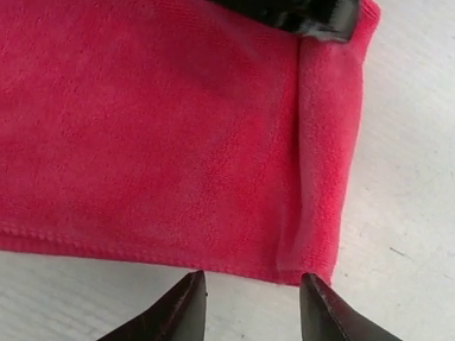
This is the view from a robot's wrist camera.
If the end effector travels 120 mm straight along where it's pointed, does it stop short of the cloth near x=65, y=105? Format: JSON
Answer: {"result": false}
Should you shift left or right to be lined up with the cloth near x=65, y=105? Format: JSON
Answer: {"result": "left"}
